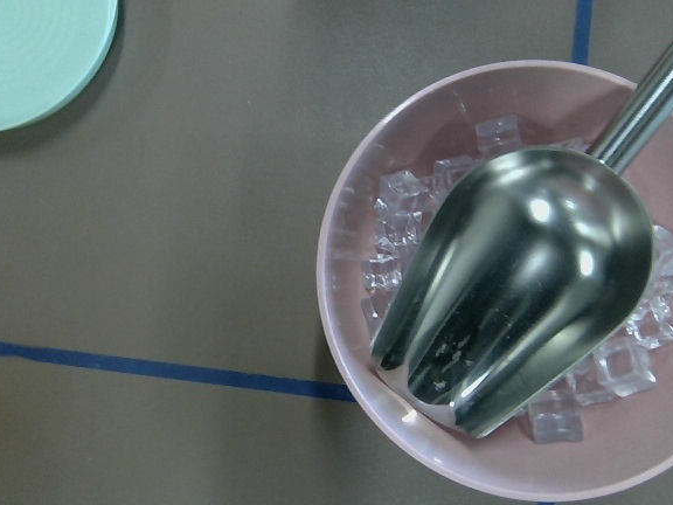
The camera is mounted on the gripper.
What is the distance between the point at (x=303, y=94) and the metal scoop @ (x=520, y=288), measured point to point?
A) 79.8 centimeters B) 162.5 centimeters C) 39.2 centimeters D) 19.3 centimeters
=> D) 19.3 centimeters
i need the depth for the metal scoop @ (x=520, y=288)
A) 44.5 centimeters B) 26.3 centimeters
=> B) 26.3 centimeters
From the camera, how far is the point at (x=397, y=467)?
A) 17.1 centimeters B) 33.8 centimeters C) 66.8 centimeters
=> B) 33.8 centimeters
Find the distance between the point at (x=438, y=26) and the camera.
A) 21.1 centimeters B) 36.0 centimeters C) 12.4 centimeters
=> B) 36.0 centimeters
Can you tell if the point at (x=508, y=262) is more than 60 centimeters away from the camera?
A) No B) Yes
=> A) No
